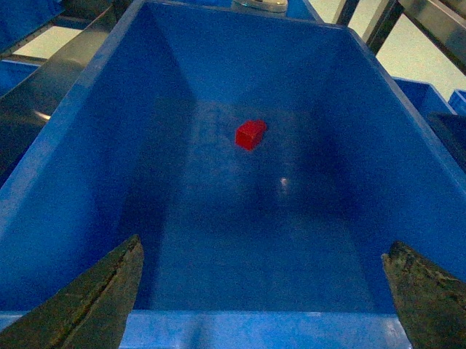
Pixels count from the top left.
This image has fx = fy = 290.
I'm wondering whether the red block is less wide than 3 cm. no
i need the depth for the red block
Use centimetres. Around 48.0 cm.
